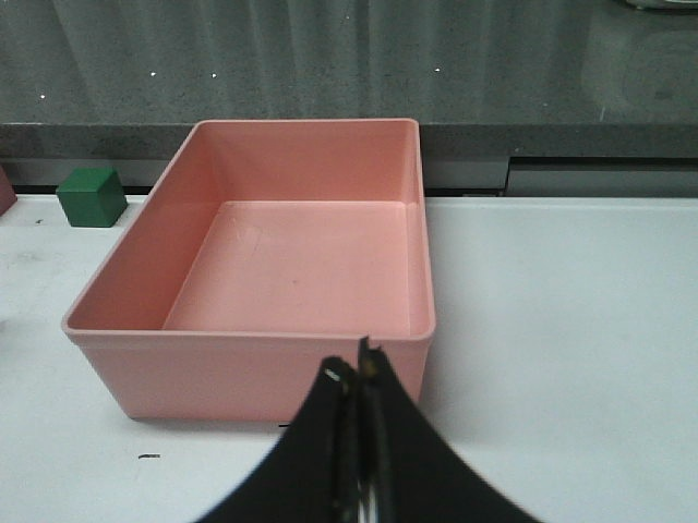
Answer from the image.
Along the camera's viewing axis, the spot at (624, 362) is 431 mm out.
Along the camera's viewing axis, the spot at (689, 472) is 357 mm out.
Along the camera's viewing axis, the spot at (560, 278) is 513 mm out.
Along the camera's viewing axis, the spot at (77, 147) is 628 mm out.
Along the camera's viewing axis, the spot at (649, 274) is 512 mm out.
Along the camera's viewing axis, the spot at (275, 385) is 364 mm out.
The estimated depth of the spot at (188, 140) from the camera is 546 mm.
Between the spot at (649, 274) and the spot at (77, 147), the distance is 625 mm.
